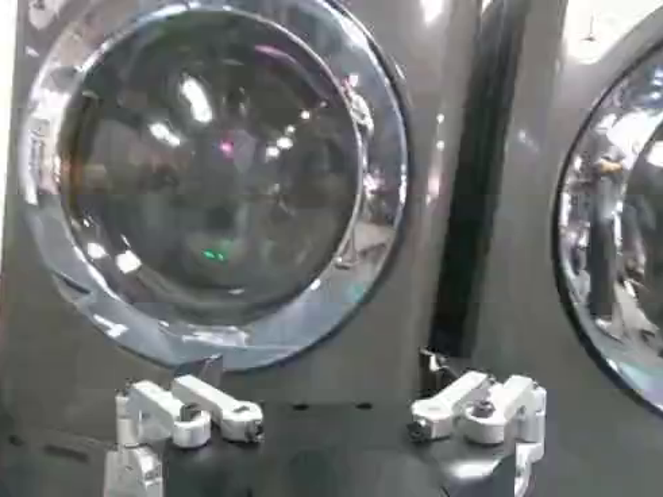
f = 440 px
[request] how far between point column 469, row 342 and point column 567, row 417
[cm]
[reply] Roughly 17.9 cm in a straight line.
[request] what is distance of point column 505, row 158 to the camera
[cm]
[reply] Somewhere near 64.3 cm.
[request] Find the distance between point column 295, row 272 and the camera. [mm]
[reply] About 634 mm.
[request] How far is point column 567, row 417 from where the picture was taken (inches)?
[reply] Its depth is about 25.8 in.
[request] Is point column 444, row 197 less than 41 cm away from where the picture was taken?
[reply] no
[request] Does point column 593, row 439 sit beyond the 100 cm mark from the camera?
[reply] no
